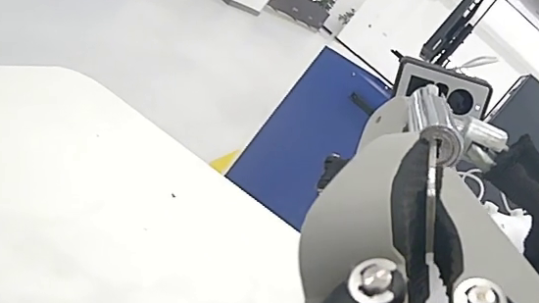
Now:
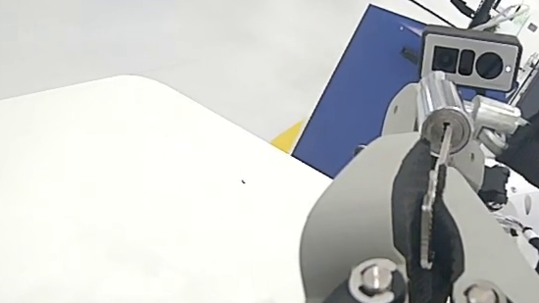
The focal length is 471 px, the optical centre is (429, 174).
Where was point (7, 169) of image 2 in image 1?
out of view
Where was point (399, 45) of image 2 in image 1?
[349, 90]
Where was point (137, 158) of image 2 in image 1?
[62, 152]
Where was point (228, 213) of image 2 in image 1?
[154, 224]
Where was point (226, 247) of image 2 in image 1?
[148, 259]
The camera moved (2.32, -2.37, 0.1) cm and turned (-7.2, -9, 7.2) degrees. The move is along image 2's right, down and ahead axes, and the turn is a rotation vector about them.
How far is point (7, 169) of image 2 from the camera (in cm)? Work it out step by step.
Match in image 1: out of view, so can't triangulate
Estimated depth ≈ 39.6 cm
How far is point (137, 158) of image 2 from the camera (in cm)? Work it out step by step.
Match in image 1: (62, 152)
Lens distortion: too large to triangulate
Estimated depth ≈ 51.4 cm
